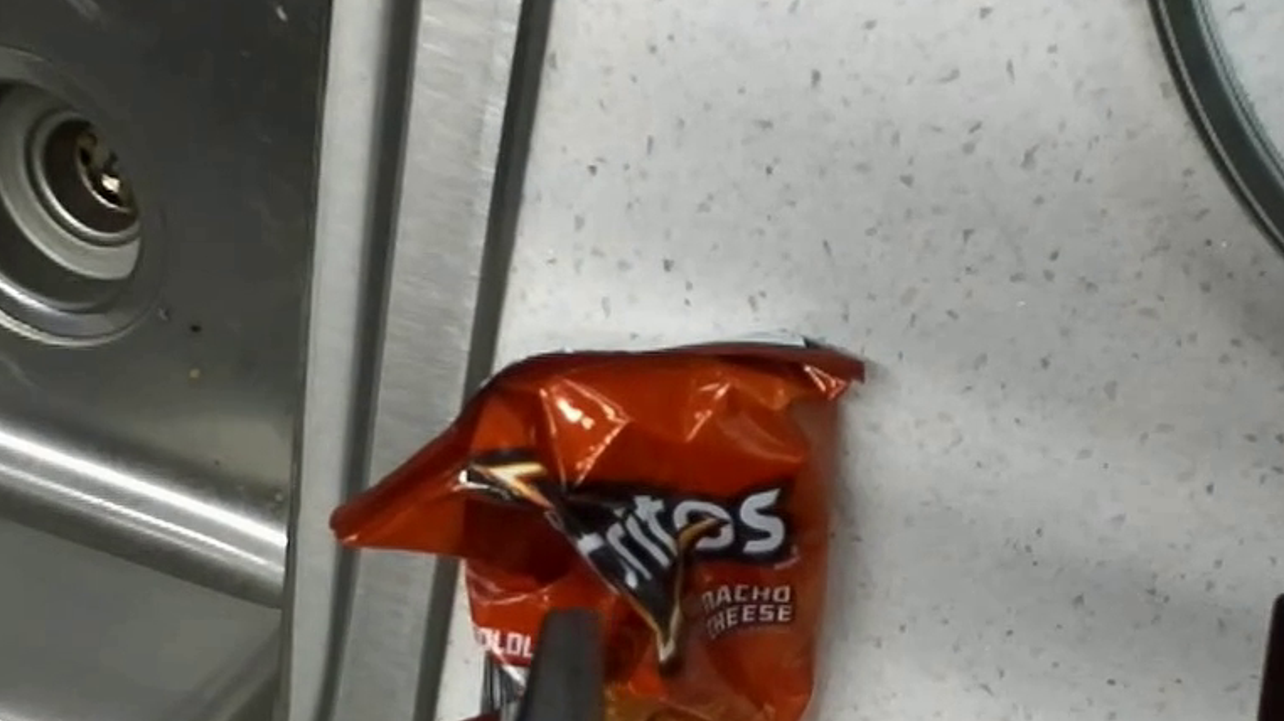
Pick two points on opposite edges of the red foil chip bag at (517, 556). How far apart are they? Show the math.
Real span ≈ 11.4 cm
Edges: (335, 531), (823, 599)
Span in the image = √((823 - 335)² + (599 - 531)²) = 493 px
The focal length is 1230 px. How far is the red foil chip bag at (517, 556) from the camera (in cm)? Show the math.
Depth = focal length · real span / span in the image = 1230 · 11.4 / 493 = 28.4 cm
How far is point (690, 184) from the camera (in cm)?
27.7
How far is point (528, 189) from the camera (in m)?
0.286
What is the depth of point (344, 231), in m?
0.303
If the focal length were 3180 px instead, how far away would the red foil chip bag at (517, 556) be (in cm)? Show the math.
Depth = focal length · real span / span in the image = 3180 · 11.4 / 493 = 73.5 cm
